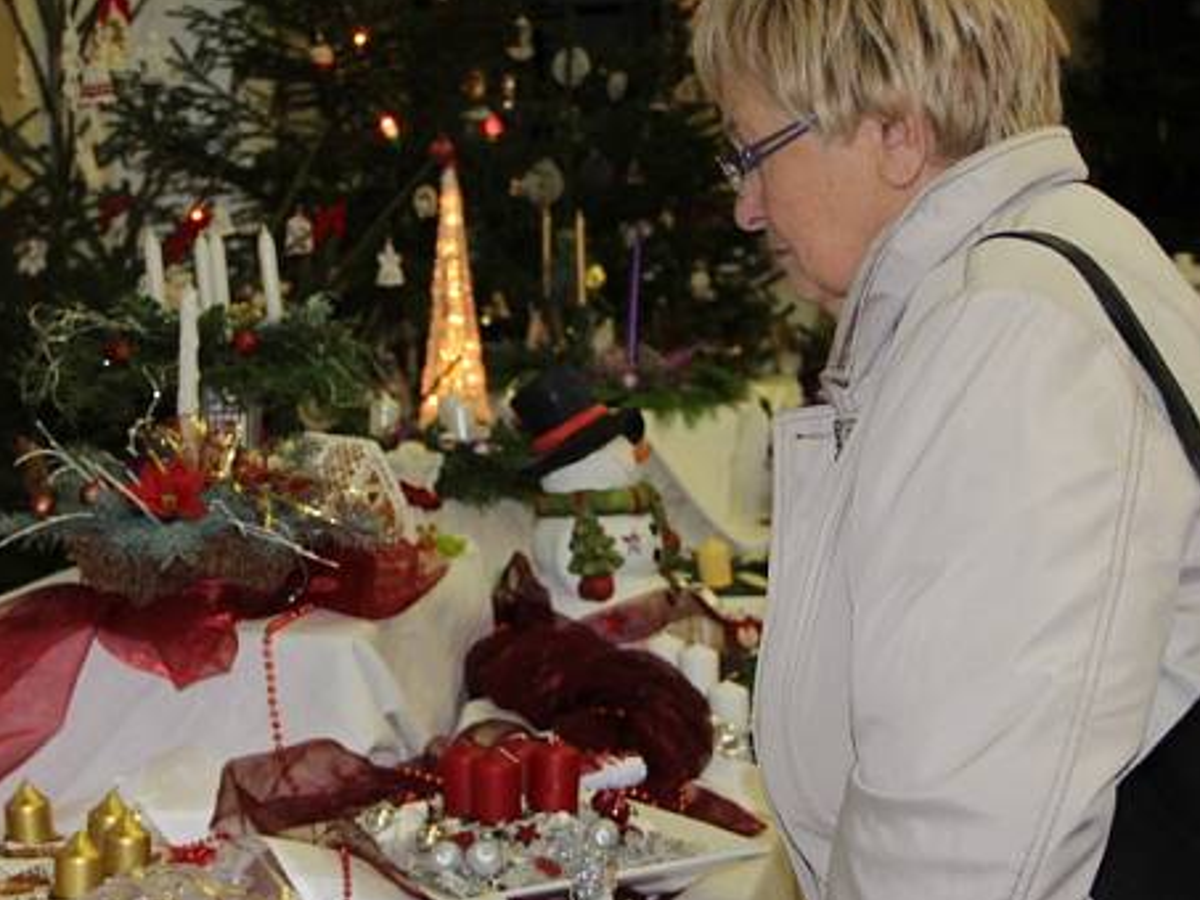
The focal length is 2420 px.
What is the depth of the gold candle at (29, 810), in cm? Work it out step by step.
Endpoints: (27, 781), (27, 847)
Actual span ≈ 6.7 cm
Span in pixels = 847 - 781 = 66 px
Depth = focal length · actual span / span in pixels = 2420 · 6.7 / 66 = 245.7 cm
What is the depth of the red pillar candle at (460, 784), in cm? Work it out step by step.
Endpoints: (460, 738), (456, 818)
Actual span ≈ 8.0 cm
Span in pixels = √((460 - 456)² + (818 - 738)²) = 80 px
Depth = focal length · actual span / span in pixels = 2420 · 8.0 / 80 = 242.0 cm
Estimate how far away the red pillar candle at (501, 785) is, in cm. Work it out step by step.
Endpoints: (498, 745), (498, 824)
Actual span ≈ 7.8 cm
Span in pixels = 824 - 745 = 79 px
Depth = focal length · actual span / span in pixels = 2420 · 7.8 / 79 = 238.9 cm
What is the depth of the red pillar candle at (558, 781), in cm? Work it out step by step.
Endpoints: (553, 740), (553, 814)
Actual span ≈ 7.5 cm
Span in pixels = 814 - 740 = 74 px
Depth = focal length · actual span / span in pixels = 2420 · 7.5 / 74 = 245.3 cm
